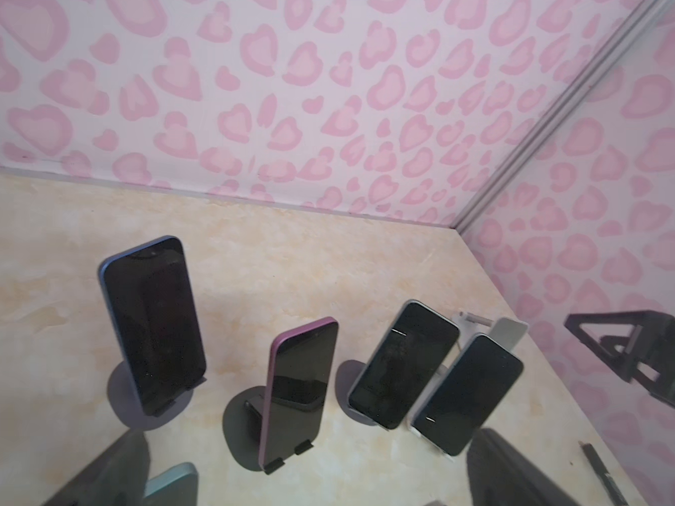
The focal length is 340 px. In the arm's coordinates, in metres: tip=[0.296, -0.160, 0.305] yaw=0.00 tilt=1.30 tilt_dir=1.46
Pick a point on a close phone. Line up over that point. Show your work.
Close phone: at (482, 375)
Where the gripper would land: below the image
Offset right in the image ~ 0.318 m
Offset up in the image ~ 0.175 m
Image right, in the arm's axes = (cos(yaw), sin(yaw)) = (cos(0.00), sin(0.00)) = (1.000, 0.000)
Image up, in the arm's axes = (-sin(yaw), cos(yaw)) = (0.000, 1.000)
Move = offset right * image right + offset up * image up = 0.318 * (1.000, 0.000) + 0.175 * (0.000, 1.000) = (0.318, 0.175) m
Goal = tip + move = (0.296, -0.160) + (0.318, 0.175) = (0.614, 0.015) m
Distance to move = sqrt(0.318**2 + 0.175**2) = 0.363 m
Lined up already (within 0.02 m)? 0.363 >= 0.02, so no
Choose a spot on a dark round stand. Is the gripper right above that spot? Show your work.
Dark round stand: at (345, 369)
Where the gripper would land: below the image
Offset right in the image ~ 0.181 m
Offset up in the image ~ 0.211 m
Image right, in the arm's axes = (cos(yaw), sin(yaw)) = (cos(0.00), sin(0.00)) = (1.000, 0.000)
Image up, in the arm's axes = (-sin(yaw), cos(yaw)) = (0.000, 1.000)
Move = offset right * image right + offset up * image up = 0.181 * (1.000, 0.000) + 0.211 * (0.000, 1.000) = (0.181, 0.211) m
Goal = tip + move = (0.296, -0.160) + (0.181, 0.211) = (0.477, 0.051) m
Distance to move = sqrt(0.181**2 + 0.211**2) = 0.278 m
Lined up (within 0.02 m)? 0.278 >= 0.02, so no
